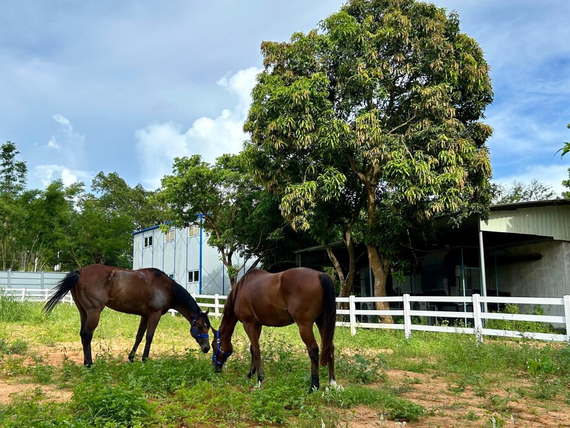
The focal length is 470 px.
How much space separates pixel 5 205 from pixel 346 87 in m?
29.6

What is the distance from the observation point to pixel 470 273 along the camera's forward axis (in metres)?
17.7

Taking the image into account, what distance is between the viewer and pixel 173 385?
538cm

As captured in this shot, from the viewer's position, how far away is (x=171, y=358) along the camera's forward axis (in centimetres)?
703

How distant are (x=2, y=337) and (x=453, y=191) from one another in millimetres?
11010

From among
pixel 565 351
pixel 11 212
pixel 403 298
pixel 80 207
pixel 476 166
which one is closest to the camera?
pixel 565 351

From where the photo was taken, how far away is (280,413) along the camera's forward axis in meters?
4.46

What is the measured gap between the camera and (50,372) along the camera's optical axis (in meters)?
6.12

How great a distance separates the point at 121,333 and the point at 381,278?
813 cm

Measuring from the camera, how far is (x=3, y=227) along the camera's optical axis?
3437 cm

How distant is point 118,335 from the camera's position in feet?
35.7

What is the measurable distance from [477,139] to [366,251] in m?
5.58

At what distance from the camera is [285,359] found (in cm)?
709

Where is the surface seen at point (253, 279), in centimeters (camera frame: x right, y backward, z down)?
(-44, -662, 93)

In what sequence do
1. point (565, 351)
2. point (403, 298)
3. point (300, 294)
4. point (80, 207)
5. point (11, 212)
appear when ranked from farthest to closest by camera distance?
point (80, 207) > point (11, 212) > point (403, 298) > point (565, 351) > point (300, 294)

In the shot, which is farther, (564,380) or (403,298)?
(403,298)

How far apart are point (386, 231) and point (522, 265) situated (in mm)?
5152

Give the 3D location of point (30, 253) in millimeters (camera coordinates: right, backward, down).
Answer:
(-21485, -39003, 3303)

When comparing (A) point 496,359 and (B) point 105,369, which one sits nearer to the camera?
(B) point 105,369

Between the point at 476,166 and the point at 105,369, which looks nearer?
the point at 105,369

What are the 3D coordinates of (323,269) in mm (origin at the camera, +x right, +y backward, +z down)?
(1838, -22321, 2623)

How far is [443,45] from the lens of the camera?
13871 mm

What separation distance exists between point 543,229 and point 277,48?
9771mm
